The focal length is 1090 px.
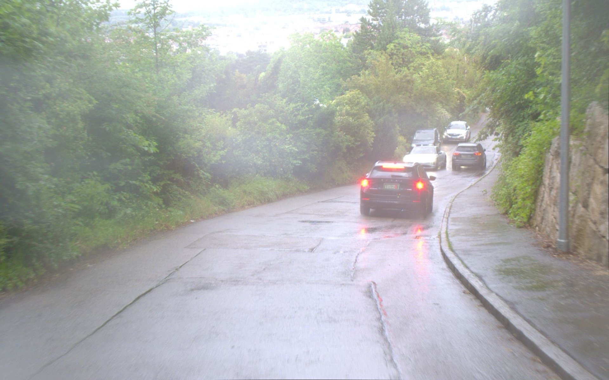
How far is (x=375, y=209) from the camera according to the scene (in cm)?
2806

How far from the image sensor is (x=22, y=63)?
12.7 m

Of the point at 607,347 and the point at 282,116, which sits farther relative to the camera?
the point at 282,116

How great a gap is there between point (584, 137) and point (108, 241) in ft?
26.2

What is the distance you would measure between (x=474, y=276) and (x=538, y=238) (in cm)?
576

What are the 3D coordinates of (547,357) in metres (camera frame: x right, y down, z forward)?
(1.86, 1.29, 8.25)

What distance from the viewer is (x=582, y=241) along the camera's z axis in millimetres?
15122

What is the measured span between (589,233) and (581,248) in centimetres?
29

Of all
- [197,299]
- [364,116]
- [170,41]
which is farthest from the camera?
[364,116]

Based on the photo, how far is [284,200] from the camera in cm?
3308

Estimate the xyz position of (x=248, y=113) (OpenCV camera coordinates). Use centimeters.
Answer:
(-174, -233, 3517)

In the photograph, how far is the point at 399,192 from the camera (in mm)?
27424

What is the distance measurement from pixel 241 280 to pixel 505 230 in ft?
28.4

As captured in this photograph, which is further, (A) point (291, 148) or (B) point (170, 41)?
(A) point (291, 148)

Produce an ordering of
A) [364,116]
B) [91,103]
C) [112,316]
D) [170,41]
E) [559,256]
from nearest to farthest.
[112,316]
[559,256]
[91,103]
[170,41]
[364,116]

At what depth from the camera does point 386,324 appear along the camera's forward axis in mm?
10502

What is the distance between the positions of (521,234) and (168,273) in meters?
7.88

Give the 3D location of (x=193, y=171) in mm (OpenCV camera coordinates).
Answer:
(-2752, -358, 27437)

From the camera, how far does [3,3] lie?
44.0 feet

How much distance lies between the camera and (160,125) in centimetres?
2458

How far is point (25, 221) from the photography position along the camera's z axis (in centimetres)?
1336

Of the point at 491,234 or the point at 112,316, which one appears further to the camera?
the point at 491,234

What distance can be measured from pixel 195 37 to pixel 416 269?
1722 centimetres
